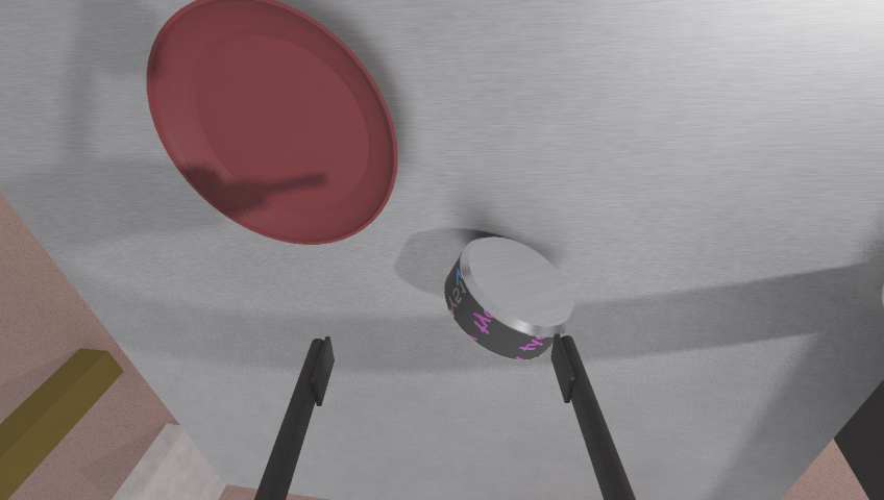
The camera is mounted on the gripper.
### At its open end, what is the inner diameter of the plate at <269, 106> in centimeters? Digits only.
16.1

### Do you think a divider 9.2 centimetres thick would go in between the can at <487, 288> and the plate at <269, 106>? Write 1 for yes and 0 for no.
0

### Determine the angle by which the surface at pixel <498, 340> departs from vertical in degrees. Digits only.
84

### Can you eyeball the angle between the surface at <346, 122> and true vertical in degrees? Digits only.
90

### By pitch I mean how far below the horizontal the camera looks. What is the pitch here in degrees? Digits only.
52

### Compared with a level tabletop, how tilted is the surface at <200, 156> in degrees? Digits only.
26

